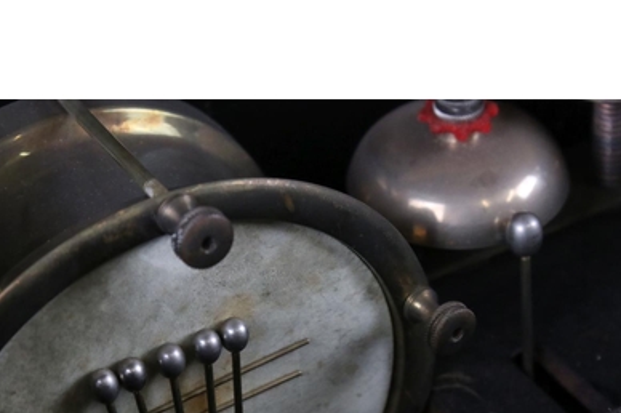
Q1. How big is the polished silver bell along its longest side (cm)?
A1. Approximately 5.3 cm.

Q2. Estimate depth: the drum head at pixel (135, 317). (Unit: cm)
A2. Approximately 43.8 cm.

